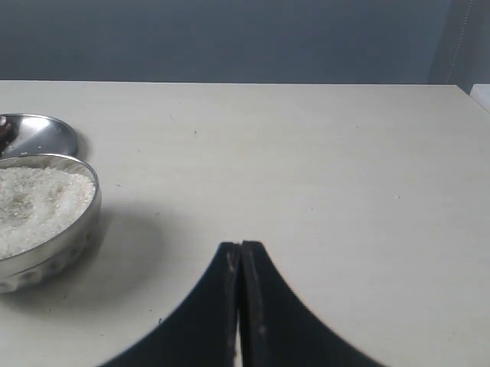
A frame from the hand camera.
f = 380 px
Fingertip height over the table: 17.0 cm
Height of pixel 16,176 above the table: 5.6 cm
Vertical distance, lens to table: 26.5 cm
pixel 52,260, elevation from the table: 4.6 cm
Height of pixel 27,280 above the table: 3.6 cm
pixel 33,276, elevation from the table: 3.8 cm
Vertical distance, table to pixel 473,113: 0.0 cm
